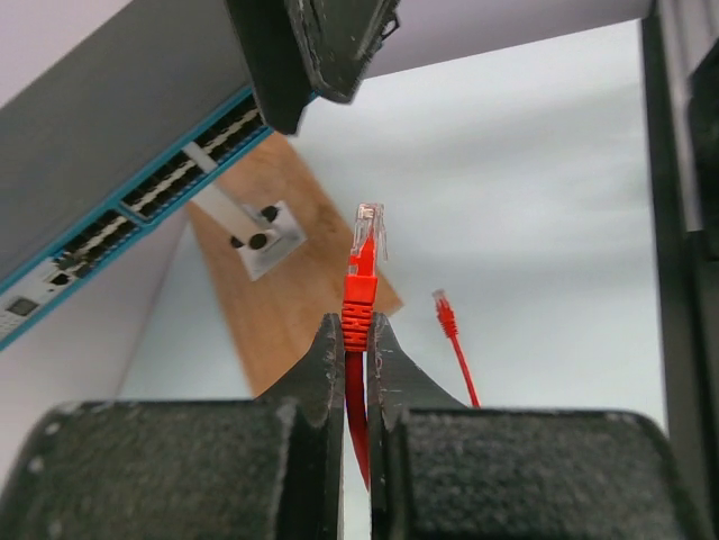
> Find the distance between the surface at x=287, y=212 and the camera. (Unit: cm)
Approx. 65.7 cm.
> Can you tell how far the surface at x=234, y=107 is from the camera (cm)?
Approx. 30.7 cm.
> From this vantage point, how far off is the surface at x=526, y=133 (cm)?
Approx. 56.2 cm.
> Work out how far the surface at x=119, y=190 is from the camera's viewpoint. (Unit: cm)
Approx. 30.5 cm.
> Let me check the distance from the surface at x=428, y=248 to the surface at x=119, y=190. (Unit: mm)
Approx. 347 mm.
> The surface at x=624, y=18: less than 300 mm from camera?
No.
